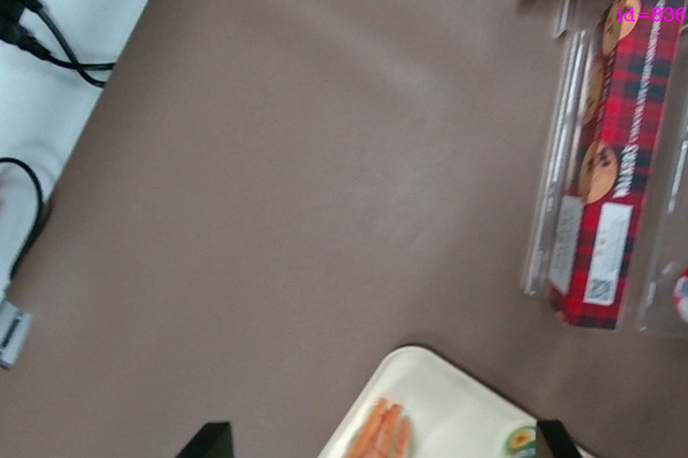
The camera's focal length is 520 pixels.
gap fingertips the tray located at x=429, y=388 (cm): 36.7
